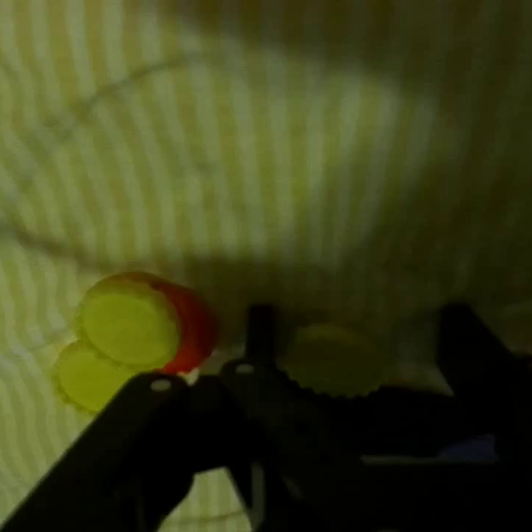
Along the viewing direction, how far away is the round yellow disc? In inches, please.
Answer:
6.4 in
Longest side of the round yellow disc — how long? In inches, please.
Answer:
1.3 in
